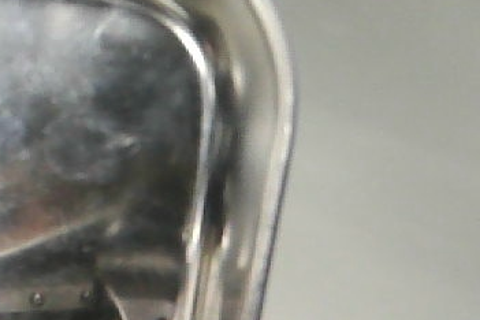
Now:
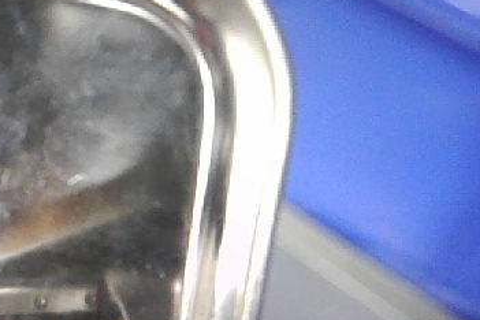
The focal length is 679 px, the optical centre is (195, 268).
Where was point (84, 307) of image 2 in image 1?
[82, 305]
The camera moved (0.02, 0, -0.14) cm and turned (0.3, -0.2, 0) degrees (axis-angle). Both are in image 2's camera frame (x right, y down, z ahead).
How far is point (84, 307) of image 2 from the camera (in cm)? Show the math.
In image 1: (82, 305)
Lens distortion: small
Corrected for the turn = (82, 305) rotated by (-0.3, 0.2, 0) degrees = (84, 309)
Shift in y = 309 - 307 = 2 px, too small to triangulate
Depth by eye ~ 14.3 cm
